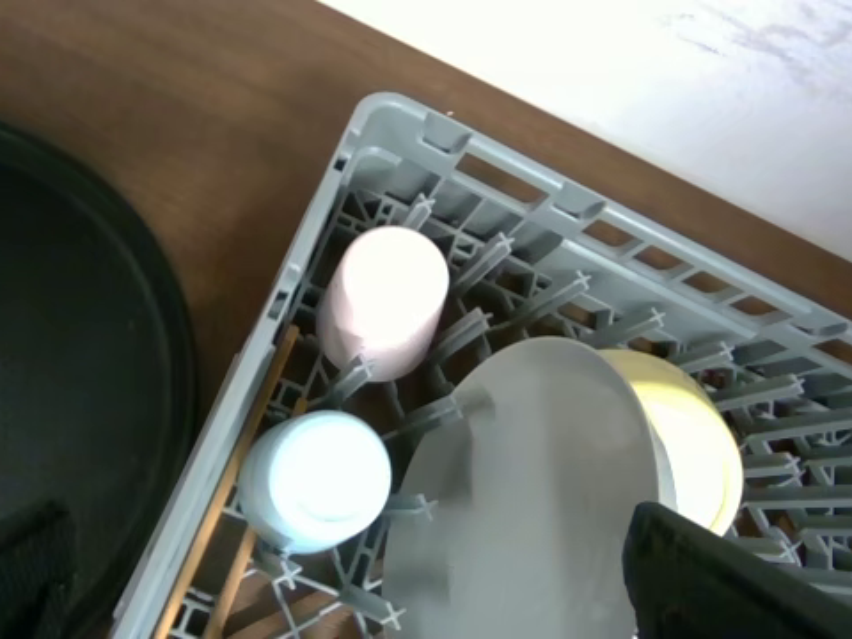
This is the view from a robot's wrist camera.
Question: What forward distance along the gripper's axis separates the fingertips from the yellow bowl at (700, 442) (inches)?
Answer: I'd say 5.9 inches.

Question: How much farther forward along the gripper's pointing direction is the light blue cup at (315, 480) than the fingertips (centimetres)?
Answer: About 13.0 centimetres, forward only.

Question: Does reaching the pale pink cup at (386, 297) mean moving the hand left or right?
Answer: The pale pink cup at (386, 297)? right.

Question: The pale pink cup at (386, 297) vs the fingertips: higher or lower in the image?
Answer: The pale pink cup at (386, 297) is higher in the image.

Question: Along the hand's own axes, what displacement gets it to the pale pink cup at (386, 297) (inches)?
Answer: The TCP reaches the pale pink cup at (386, 297) after a tool-frame translation of 0.7 inches right, 1.7 inches down and 8.0 inches forward.

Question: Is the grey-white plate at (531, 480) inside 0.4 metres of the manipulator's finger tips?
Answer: yep

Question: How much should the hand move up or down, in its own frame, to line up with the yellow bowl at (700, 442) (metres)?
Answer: The up/down offset of the yellow bowl at (700, 442) from the tool axis, in the tool frame, is 0.095 metres down.

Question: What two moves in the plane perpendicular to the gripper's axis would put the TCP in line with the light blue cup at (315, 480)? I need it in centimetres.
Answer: To line the gripper up with the light blue cup at (315, 480) in its own frame, it should move 1.5 centimetres left and 10.0 centimetres down.

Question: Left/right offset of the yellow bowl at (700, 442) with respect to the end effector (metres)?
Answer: I'd say 0.165 metres right.

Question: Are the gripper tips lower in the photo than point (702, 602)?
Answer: Nope.

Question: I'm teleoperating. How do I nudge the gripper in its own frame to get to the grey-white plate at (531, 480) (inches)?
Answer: You'd move 3.4 inches right, 4.5 inches down and 5.8 inches forward.

